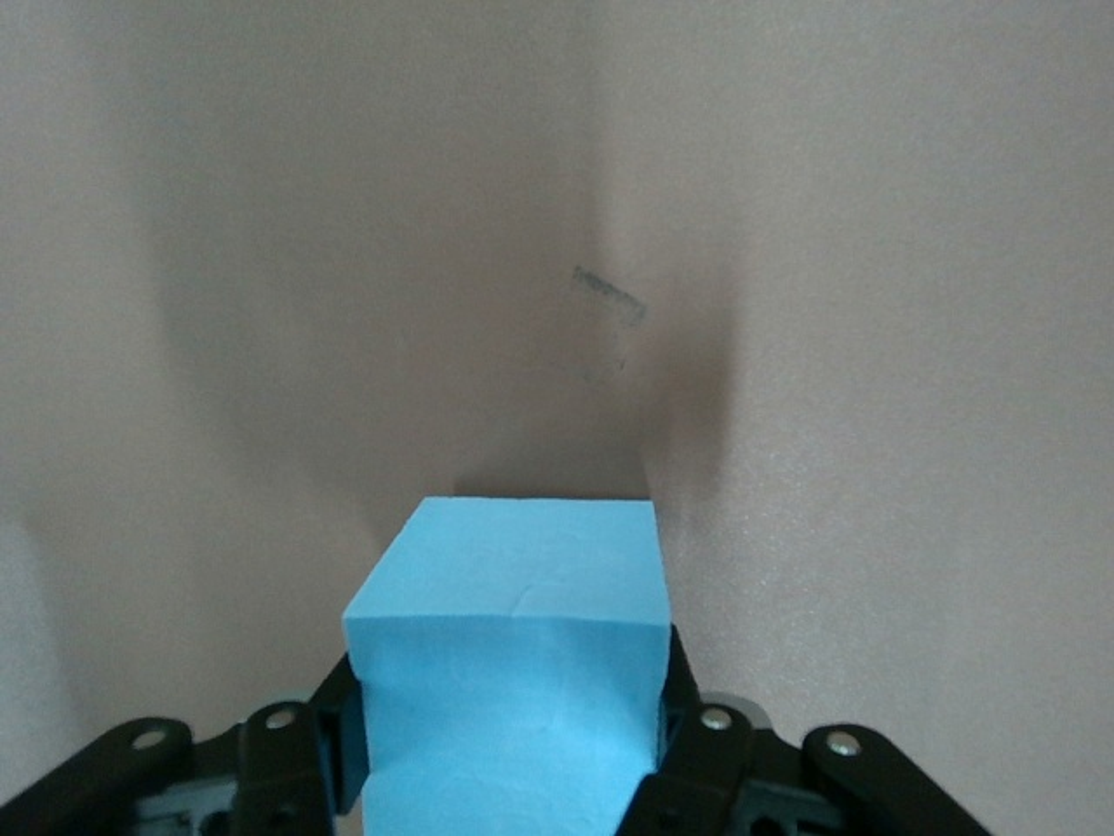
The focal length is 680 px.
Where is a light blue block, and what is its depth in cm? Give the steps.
Pixel: (509, 622)
Edges: (354, 667), (665, 667)
Size in the image = 665 − 354 = 311 px
Actual size ≈ 5.6 cm
Distance from the camera = focal length × actual size / size in the image = 680 × 5.6 / 311 = 12.2 cm
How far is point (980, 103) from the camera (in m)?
0.143
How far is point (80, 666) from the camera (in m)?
0.213
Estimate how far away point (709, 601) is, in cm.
18.2
